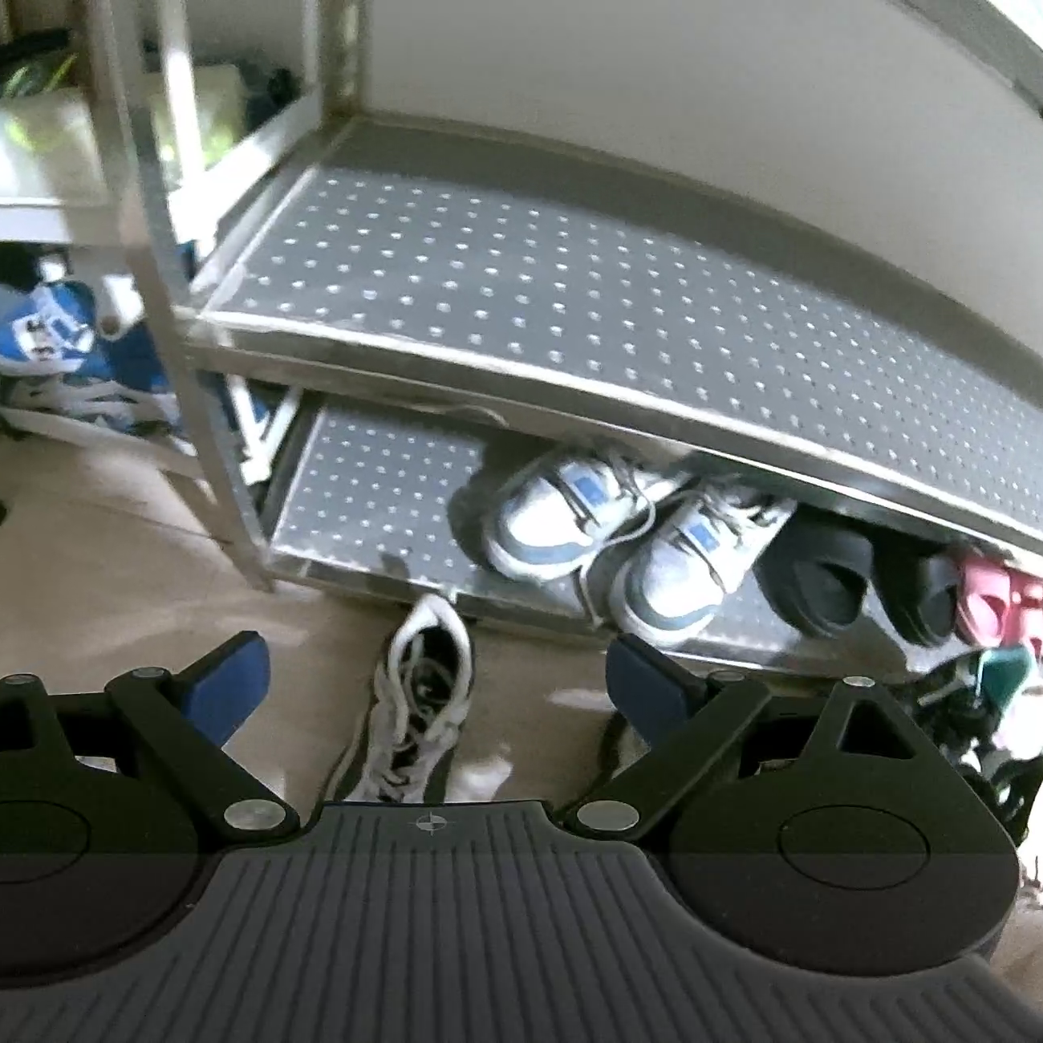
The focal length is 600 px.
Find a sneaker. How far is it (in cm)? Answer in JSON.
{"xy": [395, 758], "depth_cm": 40.9}
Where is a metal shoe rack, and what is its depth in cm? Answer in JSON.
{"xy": [476, 298], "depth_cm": 30.8}
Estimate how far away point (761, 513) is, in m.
0.46
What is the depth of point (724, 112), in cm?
36.8
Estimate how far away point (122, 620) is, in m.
0.51
